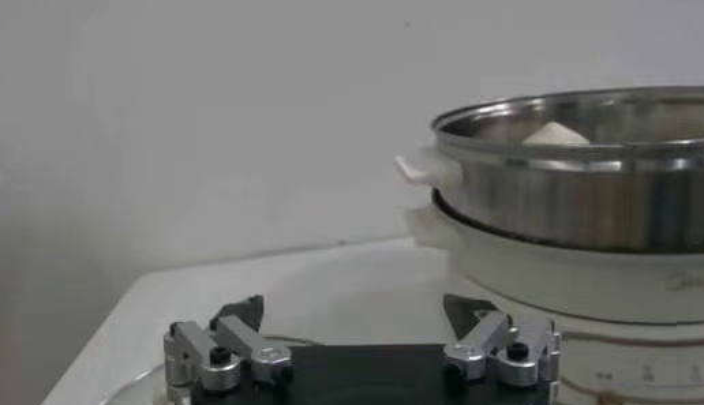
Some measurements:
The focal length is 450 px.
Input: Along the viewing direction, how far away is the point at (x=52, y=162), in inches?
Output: Approximately 25.4 in.
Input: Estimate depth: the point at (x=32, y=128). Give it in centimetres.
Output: Maybe 62.7 cm.
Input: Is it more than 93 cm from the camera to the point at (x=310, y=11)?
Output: no
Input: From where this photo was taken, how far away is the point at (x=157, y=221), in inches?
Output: Maybe 27.2 in.
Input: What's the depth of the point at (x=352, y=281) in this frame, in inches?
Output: 24.4 in from the camera.
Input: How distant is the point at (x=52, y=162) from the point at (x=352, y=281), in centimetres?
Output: Around 47.9 cm.
